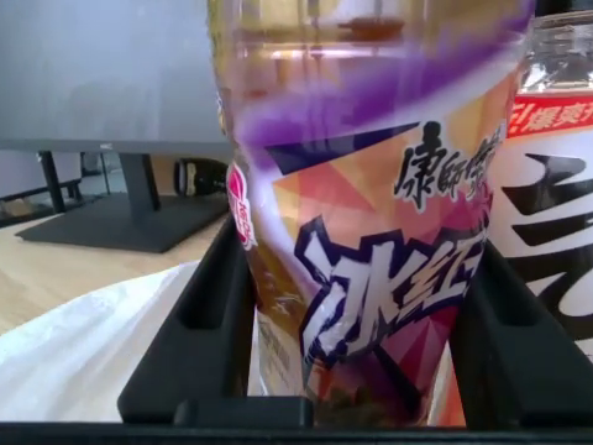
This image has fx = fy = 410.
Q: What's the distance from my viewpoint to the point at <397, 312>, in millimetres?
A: 79 mm.
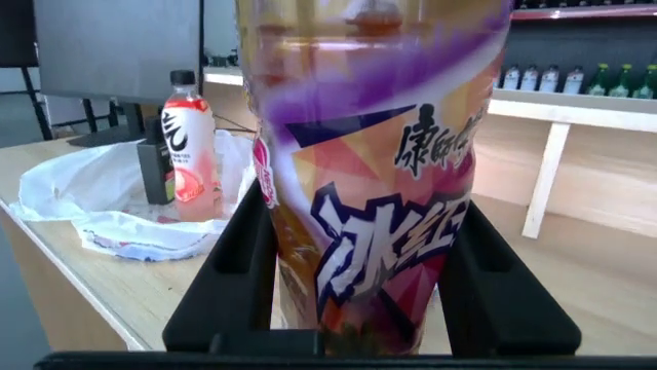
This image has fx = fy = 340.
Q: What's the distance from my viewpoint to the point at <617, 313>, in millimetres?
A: 318 mm.
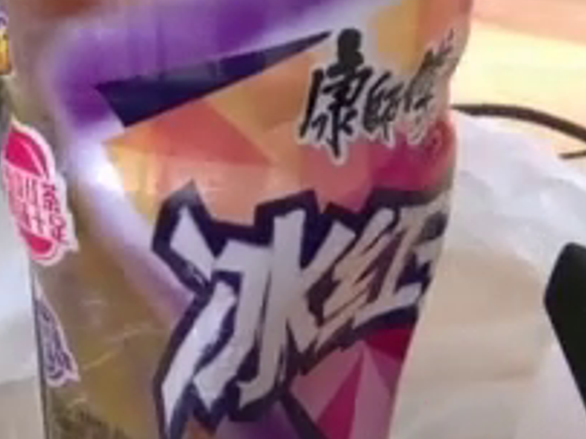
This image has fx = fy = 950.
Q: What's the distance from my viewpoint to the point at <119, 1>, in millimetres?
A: 92 mm.
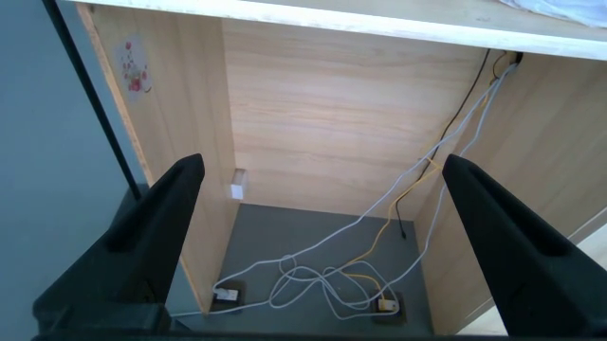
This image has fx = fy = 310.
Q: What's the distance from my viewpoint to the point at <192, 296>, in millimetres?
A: 895 mm.
